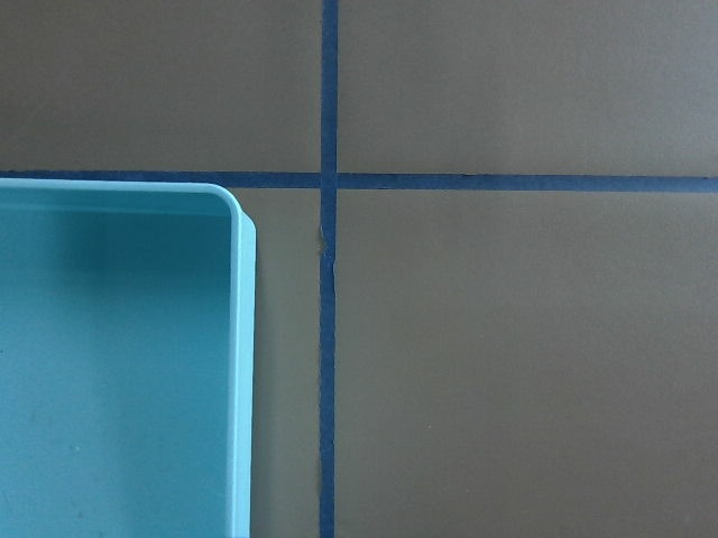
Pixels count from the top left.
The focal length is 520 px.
Q1. What depth does the camera see pixel column 525, row 503 at? [centimeters] Answer in a sentence.
A1. Pixel column 525, row 503 lies at roughly 34.8cm from the camera.

Q2. i need the depth for pixel column 687, row 44
[centimeters] Answer in a sentence.
A2. The camera sees pixel column 687, row 44 at a depth of 33.6cm.

Q3. What's the range from the camera to pixel column 30, row 500? [centimeters] Answer in a sentence.
A3. From the lens, pixel column 30, row 500 is about 33.0cm away.

